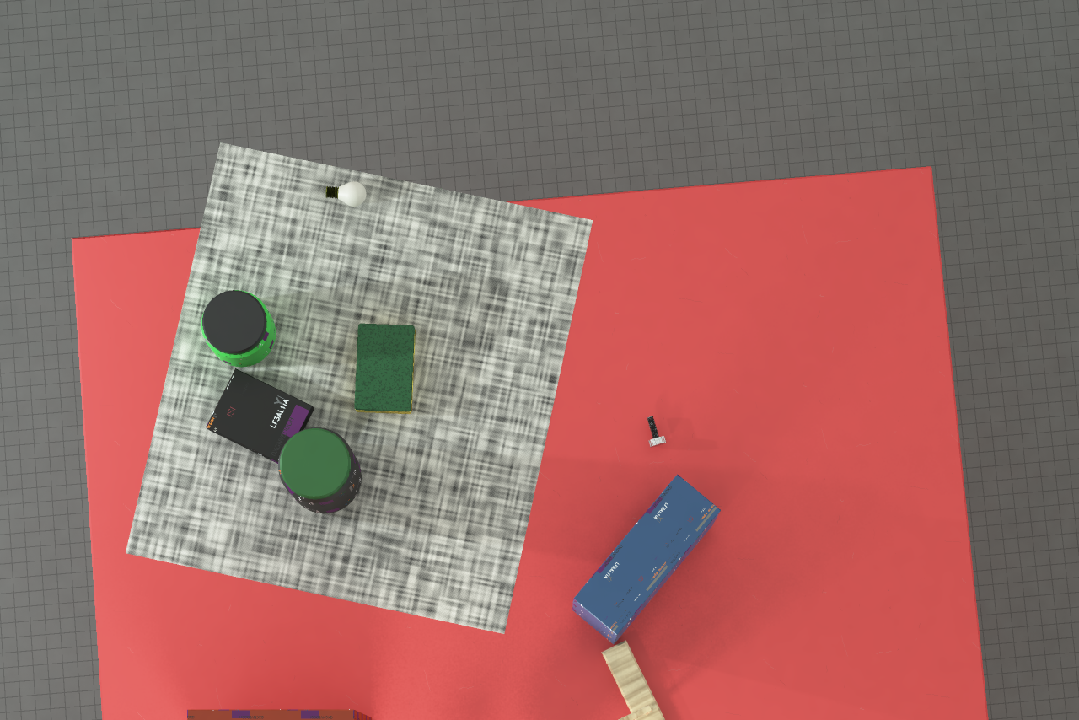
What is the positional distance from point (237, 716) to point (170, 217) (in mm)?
1330

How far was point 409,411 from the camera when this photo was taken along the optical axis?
3.509 meters

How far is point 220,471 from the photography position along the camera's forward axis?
3.527m

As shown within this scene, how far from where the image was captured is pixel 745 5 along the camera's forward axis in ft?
14.489

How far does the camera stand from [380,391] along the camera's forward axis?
351.1cm

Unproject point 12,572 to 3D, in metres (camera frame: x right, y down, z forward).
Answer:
(-0.716, 0.289, 4.313)

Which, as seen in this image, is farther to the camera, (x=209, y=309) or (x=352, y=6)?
(x=352, y=6)

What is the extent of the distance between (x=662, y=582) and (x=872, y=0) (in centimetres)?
131.3

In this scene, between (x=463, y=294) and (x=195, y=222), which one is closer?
(x=463, y=294)

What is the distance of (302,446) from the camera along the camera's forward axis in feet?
11.082

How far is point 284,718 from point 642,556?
1.361ft

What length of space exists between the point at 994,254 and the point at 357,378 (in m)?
1.198

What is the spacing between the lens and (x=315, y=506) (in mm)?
3427

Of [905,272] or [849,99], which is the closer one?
[905,272]

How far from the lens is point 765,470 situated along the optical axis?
3524 mm

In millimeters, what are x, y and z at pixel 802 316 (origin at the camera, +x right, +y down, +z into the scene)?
(293, -48, 3547)

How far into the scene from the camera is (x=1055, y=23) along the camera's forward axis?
14.468 ft

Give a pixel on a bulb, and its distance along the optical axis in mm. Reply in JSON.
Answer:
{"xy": [348, 193], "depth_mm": 3542}
